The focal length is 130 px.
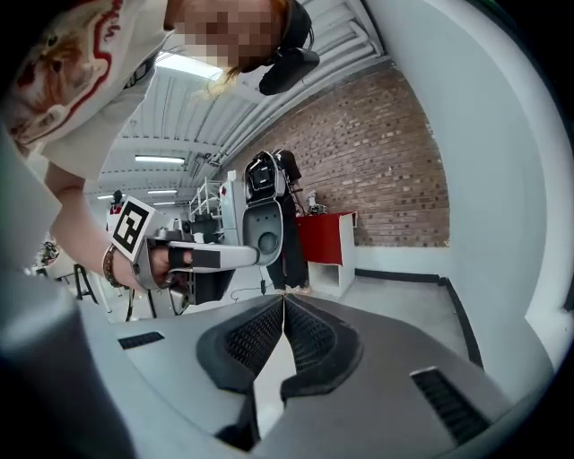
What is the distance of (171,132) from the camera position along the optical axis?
6.973 ft

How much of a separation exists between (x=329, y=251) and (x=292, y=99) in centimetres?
226.5

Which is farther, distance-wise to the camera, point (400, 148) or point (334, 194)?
point (334, 194)

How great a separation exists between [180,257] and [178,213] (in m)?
7.129

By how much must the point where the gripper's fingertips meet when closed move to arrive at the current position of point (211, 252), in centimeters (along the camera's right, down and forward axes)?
(-7.1, -2.4, 2.9)

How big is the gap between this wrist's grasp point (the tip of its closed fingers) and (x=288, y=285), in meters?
1.206

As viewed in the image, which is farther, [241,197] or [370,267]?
[241,197]

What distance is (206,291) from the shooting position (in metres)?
0.165

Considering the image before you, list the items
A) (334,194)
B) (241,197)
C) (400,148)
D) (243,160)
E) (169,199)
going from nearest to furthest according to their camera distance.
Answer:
(400,148)
(334,194)
(241,197)
(243,160)
(169,199)

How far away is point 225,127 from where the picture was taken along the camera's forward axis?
2.551m

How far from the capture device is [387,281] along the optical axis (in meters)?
1.144

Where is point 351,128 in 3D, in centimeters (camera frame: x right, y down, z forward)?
(81.5, -116.6, 132.5)

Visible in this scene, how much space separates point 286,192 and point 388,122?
4.569ft

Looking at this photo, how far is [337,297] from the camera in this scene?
3.582ft

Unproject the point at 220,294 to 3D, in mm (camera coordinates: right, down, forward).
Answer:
(-92, 100, 176)

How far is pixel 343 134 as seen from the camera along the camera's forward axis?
4.584 feet

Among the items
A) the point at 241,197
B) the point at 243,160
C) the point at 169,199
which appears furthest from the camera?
the point at 169,199

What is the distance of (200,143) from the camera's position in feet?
9.400

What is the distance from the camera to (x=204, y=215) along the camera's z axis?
8.086ft

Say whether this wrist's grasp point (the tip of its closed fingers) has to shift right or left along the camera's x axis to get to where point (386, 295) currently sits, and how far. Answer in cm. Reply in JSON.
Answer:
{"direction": "right", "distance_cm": 90.5}

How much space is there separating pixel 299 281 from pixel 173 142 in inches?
154.63

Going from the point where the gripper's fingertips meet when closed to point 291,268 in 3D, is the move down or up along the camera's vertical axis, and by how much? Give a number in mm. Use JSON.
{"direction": "down", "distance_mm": 323}

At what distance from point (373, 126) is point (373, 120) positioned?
82mm

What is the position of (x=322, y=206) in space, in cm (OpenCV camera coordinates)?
(38.4, -18.8, 129.1)

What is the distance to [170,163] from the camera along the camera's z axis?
3.347 metres

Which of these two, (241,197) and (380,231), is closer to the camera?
(380,231)

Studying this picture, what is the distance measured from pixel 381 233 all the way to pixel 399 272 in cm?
45.9
